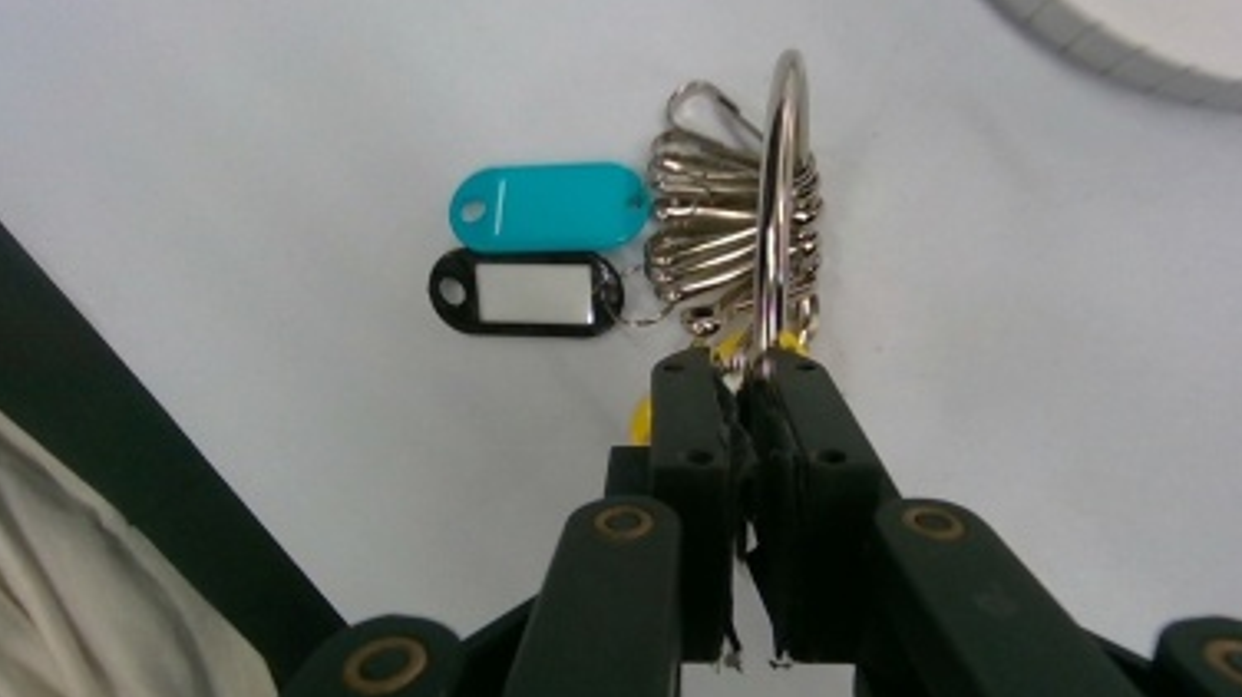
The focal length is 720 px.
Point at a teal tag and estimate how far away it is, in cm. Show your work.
Position in the image: (563, 206)
Opposite edges: (450, 211), (648, 204)
Span in the image = sqrt((648 - 450)**2 + (211 - 204)**2) = 198 px
Real span ~ 4.7 cm
Depth = focal length * real span / span in the image = 720 * 4.7 / 198 = 17.1 cm
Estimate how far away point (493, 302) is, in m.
0.174
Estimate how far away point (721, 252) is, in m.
0.165
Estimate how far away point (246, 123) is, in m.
0.181
